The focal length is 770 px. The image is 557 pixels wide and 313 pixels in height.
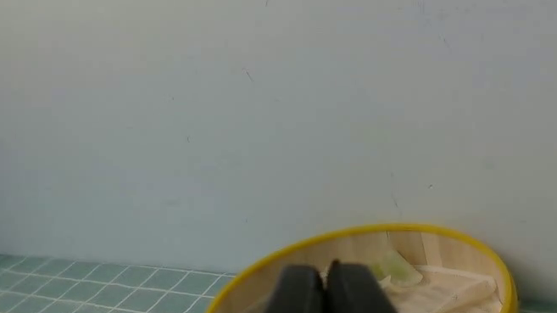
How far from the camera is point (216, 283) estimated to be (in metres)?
0.853

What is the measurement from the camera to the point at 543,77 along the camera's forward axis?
615 millimetres

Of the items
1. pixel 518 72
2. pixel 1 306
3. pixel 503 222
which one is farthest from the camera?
pixel 1 306

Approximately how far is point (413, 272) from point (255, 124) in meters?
0.211

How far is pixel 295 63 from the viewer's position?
71.9 centimetres

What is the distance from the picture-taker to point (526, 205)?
0.669 meters

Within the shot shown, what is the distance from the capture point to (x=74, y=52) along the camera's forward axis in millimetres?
844

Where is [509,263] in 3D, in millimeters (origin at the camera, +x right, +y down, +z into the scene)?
(210, 97, 701)

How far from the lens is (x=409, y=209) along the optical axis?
2.389ft

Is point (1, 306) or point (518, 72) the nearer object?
point (518, 72)

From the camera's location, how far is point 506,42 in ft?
2.026

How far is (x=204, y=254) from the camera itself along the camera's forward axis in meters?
0.882

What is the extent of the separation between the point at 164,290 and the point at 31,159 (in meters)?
0.241

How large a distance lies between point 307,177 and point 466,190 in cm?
16.1

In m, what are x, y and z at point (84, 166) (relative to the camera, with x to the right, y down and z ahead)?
(-0.228, 0.012, 0.914)

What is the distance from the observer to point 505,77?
0.630 m

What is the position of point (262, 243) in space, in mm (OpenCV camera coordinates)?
(-17, 93, 834)

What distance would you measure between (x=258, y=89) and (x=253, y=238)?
6.96 inches

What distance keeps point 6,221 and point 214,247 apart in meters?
0.326

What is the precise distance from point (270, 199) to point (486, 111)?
255 millimetres

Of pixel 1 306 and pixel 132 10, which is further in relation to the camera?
pixel 1 306

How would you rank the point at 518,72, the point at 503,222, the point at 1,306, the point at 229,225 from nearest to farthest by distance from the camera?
the point at 518,72
the point at 503,222
the point at 229,225
the point at 1,306

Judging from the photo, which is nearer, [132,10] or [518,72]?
[518,72]
